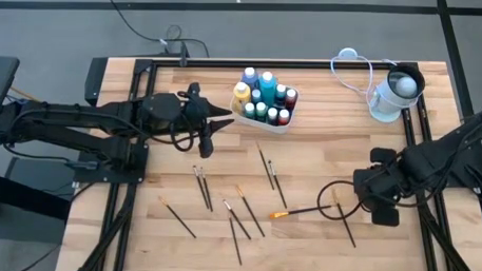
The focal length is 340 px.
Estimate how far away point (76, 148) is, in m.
0.843
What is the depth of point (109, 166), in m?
0.917
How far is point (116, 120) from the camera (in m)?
0.710
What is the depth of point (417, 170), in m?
0.640
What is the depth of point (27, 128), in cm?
70.4
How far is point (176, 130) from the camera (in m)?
0.764
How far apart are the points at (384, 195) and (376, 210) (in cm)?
11.7
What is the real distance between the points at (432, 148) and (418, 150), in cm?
2.8
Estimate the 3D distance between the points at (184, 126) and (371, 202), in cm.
43.7
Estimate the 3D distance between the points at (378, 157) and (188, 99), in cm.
47.7
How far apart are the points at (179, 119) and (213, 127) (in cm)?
7.8
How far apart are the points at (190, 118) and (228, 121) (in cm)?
11.1
